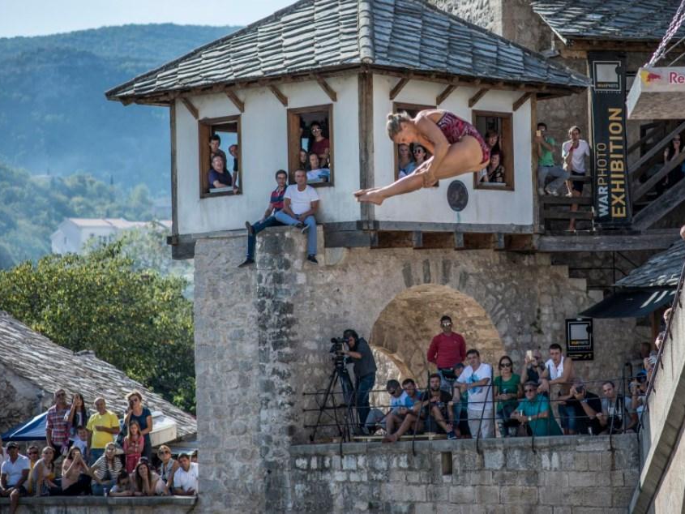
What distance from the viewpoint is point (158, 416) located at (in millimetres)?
27872

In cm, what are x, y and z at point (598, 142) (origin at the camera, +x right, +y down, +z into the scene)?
(388, -174, 2670)

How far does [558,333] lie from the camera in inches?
1065

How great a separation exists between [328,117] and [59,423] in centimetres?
619

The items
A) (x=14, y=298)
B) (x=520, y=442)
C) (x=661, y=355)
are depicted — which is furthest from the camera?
(x=14, y=298)

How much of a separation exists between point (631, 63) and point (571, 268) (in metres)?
3.36

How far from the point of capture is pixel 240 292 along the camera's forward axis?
24.9 m

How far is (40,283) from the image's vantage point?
50.2 metres

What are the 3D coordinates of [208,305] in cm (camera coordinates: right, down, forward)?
(-192, 69, 2532)

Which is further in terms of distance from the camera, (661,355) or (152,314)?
(152,314)

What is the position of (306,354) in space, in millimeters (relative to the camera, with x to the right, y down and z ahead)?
(-488, 1338, 24193)

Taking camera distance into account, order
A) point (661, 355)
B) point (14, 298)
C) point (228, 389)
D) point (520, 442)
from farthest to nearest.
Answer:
point (14, 298) → point (228, 389) → point (520, 442) → point (661, 355)

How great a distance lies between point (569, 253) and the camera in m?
27.6

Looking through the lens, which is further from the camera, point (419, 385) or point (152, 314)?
point (152, 314)

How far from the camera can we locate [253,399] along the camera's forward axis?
80.6 feet

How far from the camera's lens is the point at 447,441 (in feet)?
72.1

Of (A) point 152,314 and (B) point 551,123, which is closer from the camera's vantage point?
(B) point 551,123

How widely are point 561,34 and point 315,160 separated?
5.26 m

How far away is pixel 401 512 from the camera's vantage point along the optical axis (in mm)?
22650

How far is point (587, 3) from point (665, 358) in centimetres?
1263

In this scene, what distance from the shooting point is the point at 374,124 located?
2404 cm

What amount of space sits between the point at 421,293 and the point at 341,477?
168 inches

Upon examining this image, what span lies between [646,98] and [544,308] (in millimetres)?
14161
